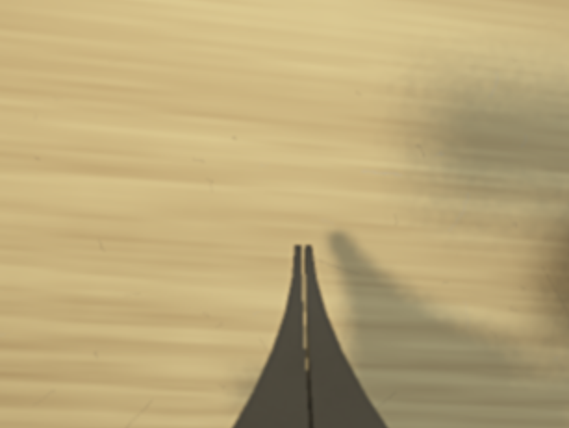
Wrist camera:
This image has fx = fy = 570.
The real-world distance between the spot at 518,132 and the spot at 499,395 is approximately 102 mm.
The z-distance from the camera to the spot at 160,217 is 181 mm.
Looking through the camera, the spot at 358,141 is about 177 mm away.
